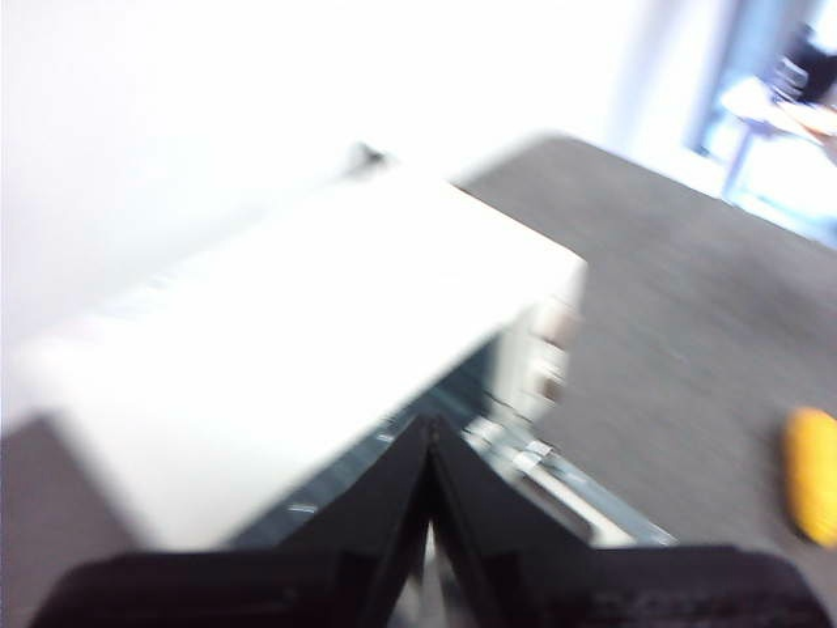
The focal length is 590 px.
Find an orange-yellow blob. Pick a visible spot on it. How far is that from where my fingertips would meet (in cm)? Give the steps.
Where the fingertips would meet: pixel (433, 457), depth ~ 12.3 cm
Orange-yellow blob: pixel (814, 472), depth ~ 53.1 cm
Forward = object depth - fingertip depth = 53.1 - 12.3 = 40.8 cm
Right of the fingertips ~ 34.3 cm
Down from the fingertips ~ 11.1 cm
Total distance = sqrt(forward**2 + right**2 + down**2) = sqrt(40.8**2 + 34.3**2 + 11.1**2) = 54.4 cm
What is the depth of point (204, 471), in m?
0.340
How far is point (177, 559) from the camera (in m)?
0.057
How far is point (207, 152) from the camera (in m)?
0.615
